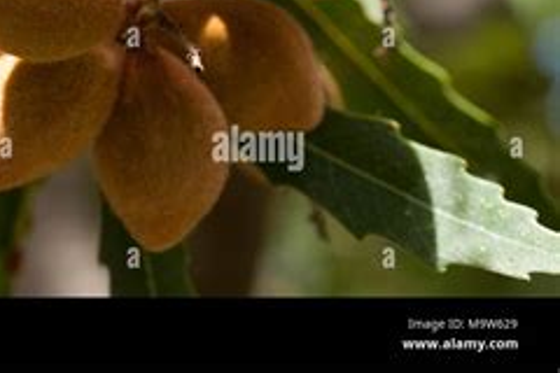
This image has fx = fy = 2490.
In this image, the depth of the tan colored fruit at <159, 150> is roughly 43.6 cm.
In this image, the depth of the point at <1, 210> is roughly 56.0 cm.
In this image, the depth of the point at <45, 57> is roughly 42.5 cm.
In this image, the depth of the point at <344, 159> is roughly 47.5 cm.
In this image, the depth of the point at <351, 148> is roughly 47.5 cm.
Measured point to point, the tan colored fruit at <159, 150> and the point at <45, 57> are 2.8 cm apart.
